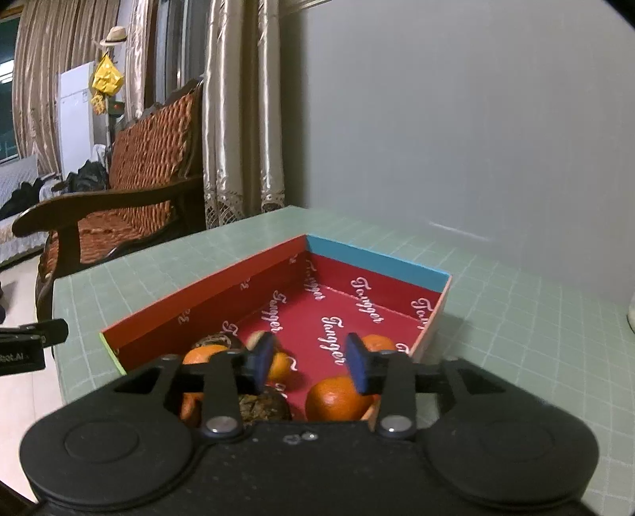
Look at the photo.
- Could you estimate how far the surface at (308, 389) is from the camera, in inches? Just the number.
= 8.3
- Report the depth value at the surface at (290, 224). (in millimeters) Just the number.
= 578
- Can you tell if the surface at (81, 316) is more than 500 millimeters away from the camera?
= no
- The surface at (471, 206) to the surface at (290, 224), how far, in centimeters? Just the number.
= 34.5
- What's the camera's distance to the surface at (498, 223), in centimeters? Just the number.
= 43.2
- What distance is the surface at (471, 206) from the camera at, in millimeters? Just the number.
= 461
